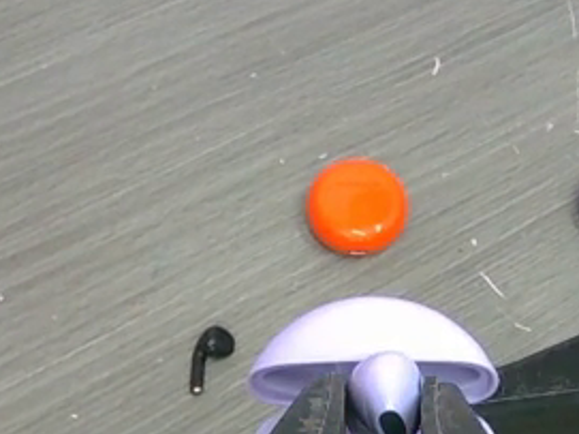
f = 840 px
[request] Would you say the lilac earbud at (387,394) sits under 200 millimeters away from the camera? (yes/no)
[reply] Yes.
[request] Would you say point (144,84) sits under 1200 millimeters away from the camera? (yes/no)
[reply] Yes.
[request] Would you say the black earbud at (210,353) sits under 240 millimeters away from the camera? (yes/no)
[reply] No.
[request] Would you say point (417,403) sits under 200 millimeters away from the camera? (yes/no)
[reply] Yes.
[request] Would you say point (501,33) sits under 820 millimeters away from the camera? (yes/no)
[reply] Yes.
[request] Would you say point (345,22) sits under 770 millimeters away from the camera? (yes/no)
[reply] Yes.
